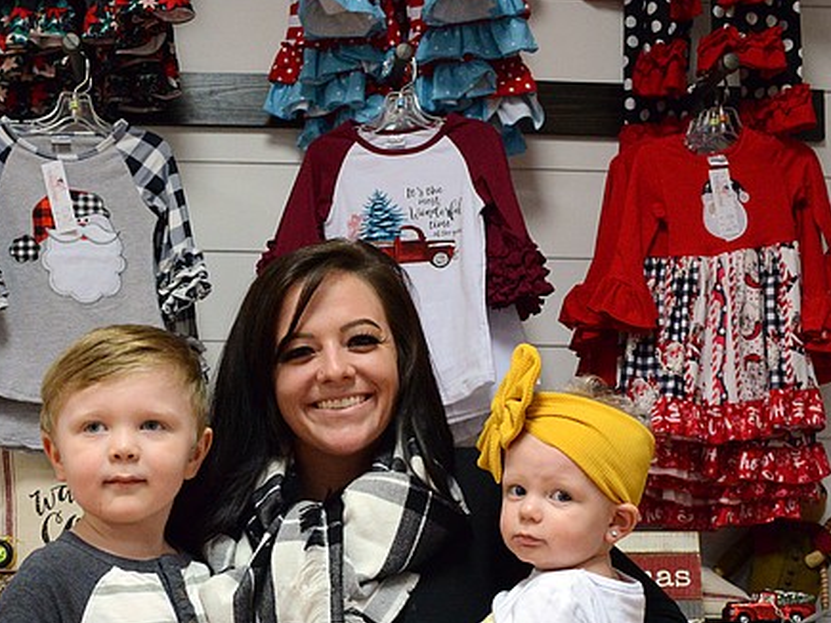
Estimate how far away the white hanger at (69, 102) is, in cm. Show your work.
Edge pixels: (70, 33), (70, 135)
Real span ≈ 19.3 cm
Apparent span = 135 - 33 = 102 px
Focal length ≈ 1430 px
Depth = focal length · real span / apparent span = 1430 · 19.3 / 102 = 270.6 cm
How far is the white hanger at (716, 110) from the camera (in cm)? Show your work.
Edge pixels: (728, 52), (708, 156)
Real span ≈ 20.3 cm
Apparent span = √((728 - 708)² + (156 - 52)²) = 106 px
Depth = focal length · real span / apparent span = 1430 · 20.3 / 106 = 273.9 cm
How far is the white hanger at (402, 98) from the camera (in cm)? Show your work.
Edge pixels: (405, 43), (405, 134)
Real span ≈ 17.5 cm
Apparent span = 134 - 43 = 91 px
Depth = focal length · real span / apparent span = 1430 · 17.5 / 91 = 275.0 cm
